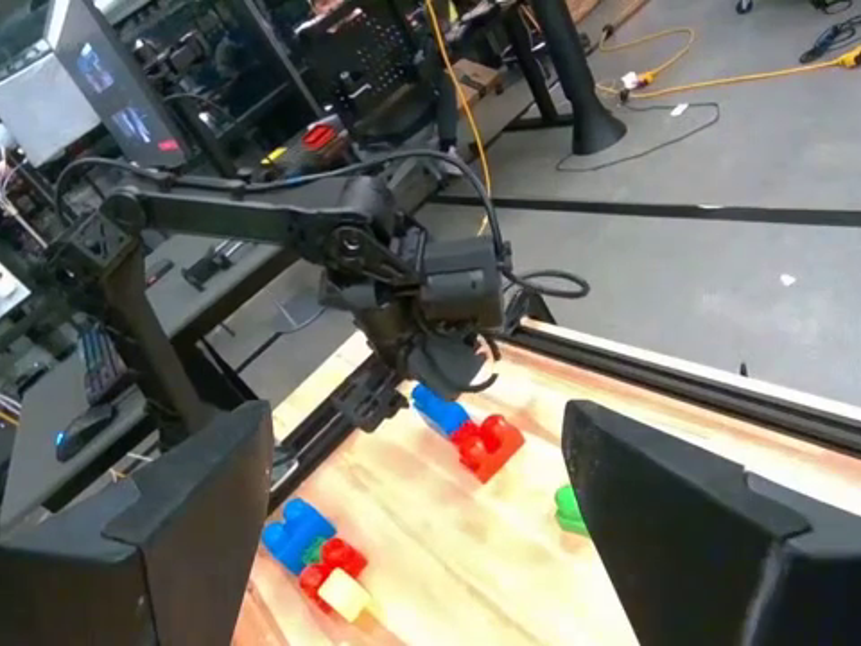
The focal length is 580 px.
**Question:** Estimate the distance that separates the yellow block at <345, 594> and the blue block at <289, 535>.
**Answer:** 9.8 centimeters

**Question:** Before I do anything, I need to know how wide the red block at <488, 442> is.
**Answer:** 5.9 centimeters

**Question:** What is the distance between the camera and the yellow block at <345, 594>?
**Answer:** 53.9 centimeters

